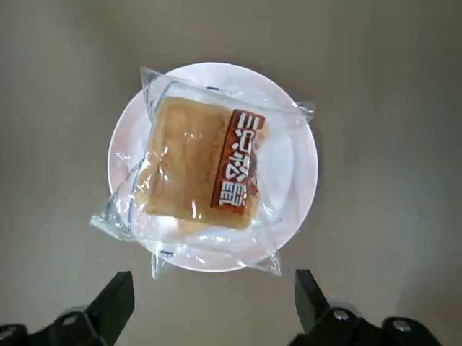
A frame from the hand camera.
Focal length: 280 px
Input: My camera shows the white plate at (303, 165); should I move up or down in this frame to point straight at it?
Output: Up.
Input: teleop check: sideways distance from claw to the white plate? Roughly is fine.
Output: 3 inches to the right.
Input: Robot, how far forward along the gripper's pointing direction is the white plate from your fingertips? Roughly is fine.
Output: Around 4 inches.
